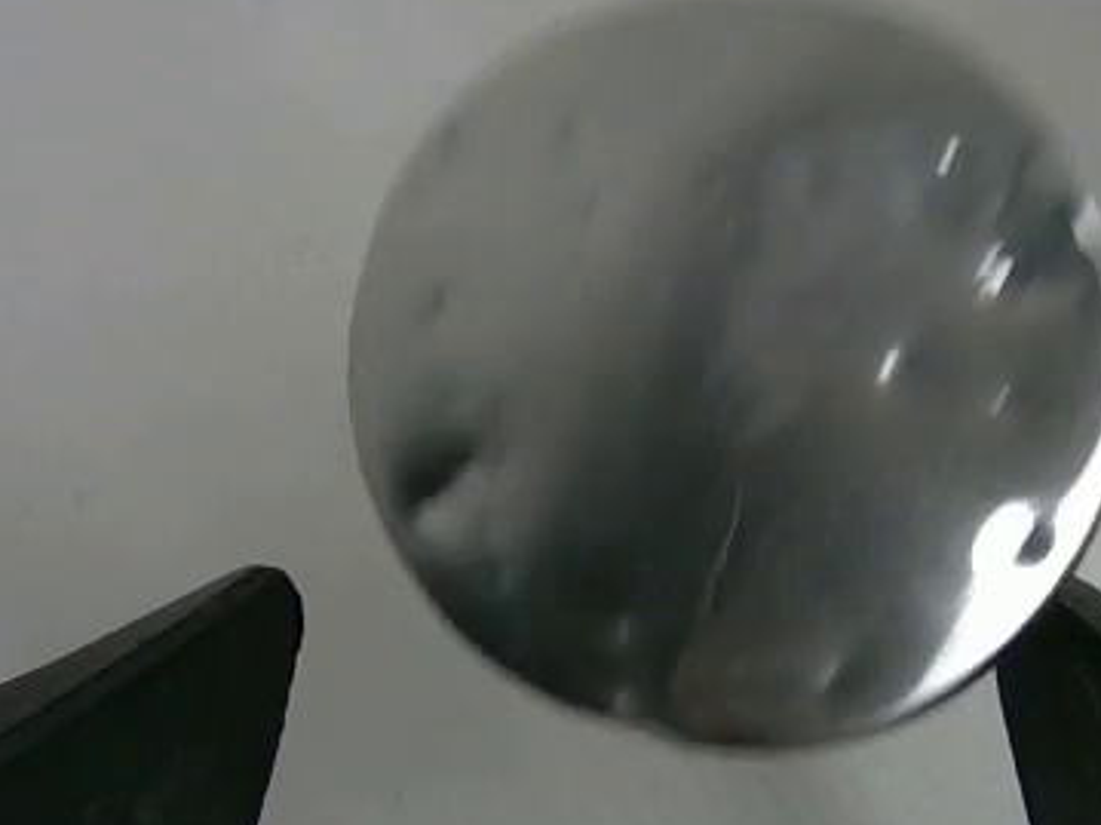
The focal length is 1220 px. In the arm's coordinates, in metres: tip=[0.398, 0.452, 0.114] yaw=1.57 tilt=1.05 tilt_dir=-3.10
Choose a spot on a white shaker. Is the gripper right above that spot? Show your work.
White shaker: pixel (740, 366)
Where the gripper would land: (641, 588)
Offset right in the image ~ 0.014 m
Offset up in the image ~ 0.012 m
Image right, in the arm's axes = (cos(yaw), sin(yaw)) = (cos(1.57), sin(1.57)) = (0.001, 1.000)
Image up, in the arm's axes = (-sin(yaw), cos(yaw)) = (-1.000, 0.001)
Move = offset right * image right + offset up * image up = 0.014 * (0.001, 1.000) + 0.012 * (-1.000, 0.001) = (-0.012, 0.014) m
New position = tip + move = (0.398, 0.452) + (-0.012, 0.014) = (0.386, 0.466) m
Distance to move = sqrt((-0.012)**2 + 0.014**2) = 0.018 m
Lined up (within 0.02 m)? 0.018 < 0.02, so yes
